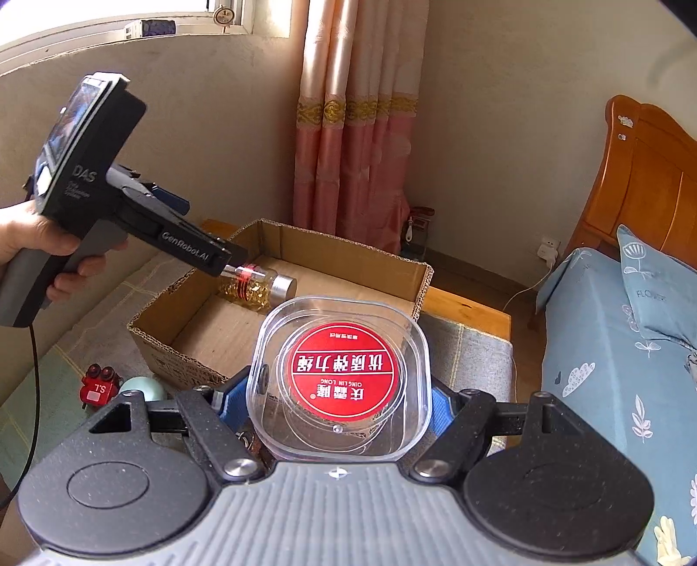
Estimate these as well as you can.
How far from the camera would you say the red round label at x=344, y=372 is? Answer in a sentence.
Seen from the camera, the red round label at x=344, y=372 lies at a depth of 0.115 m.
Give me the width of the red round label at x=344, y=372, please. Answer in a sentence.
The red round label at x=344, y=372 measures 0.040 m across.
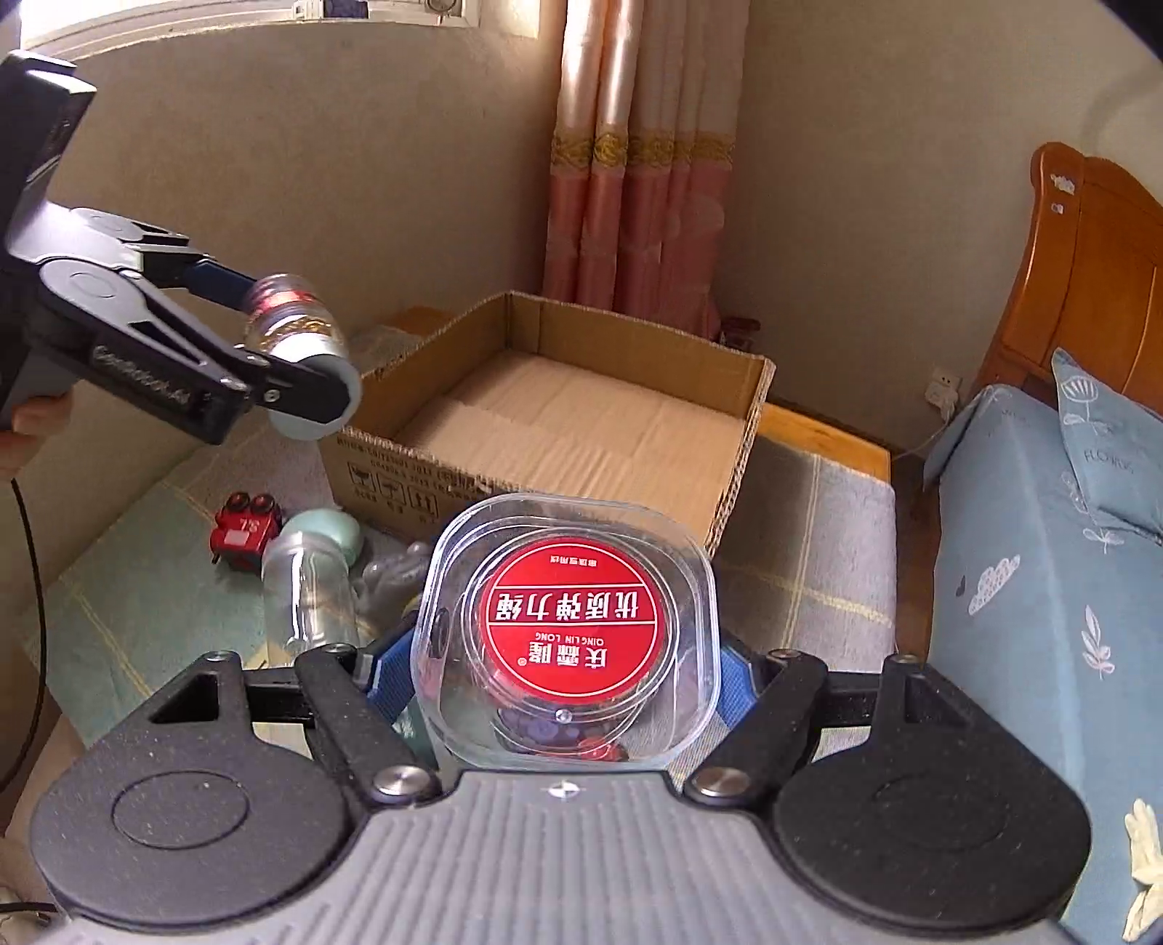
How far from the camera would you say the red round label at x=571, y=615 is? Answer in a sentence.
Seen from the camera, the red round label at x=571, y=615 lies at a depth of 0.115 m.
